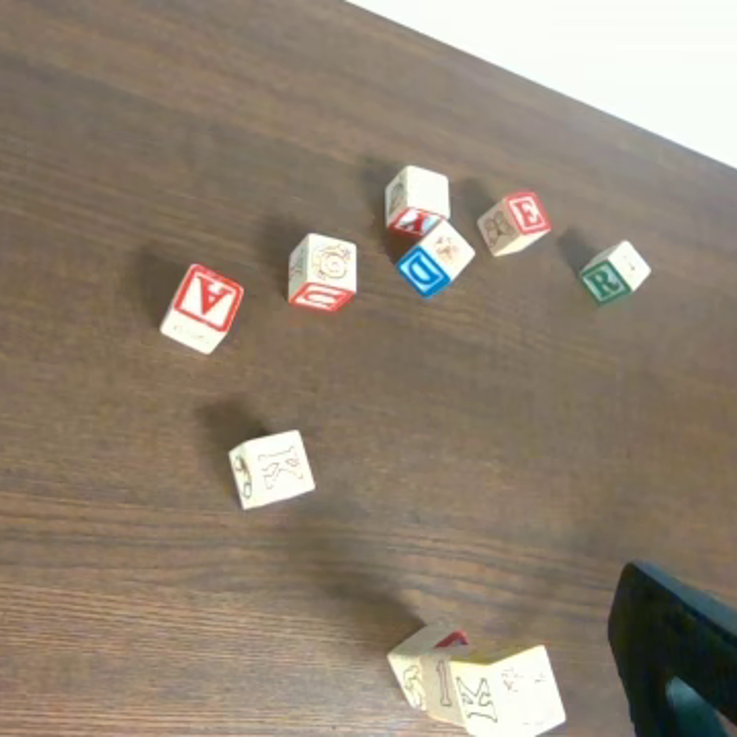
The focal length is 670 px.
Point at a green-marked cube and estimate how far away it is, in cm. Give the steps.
Location: (613, 275)
Edges: (598, 254), (630, 292)
Size in the image = √((630 - 598)² + (292 - 254)²) = 50 px
Real size ≈ 3.5 cm
Depth = focal length · real size / size in the image = 670 · 3.5 / 50 = 46.9 cm
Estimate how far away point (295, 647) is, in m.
0.33
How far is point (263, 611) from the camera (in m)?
0.33
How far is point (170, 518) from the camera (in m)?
0.32
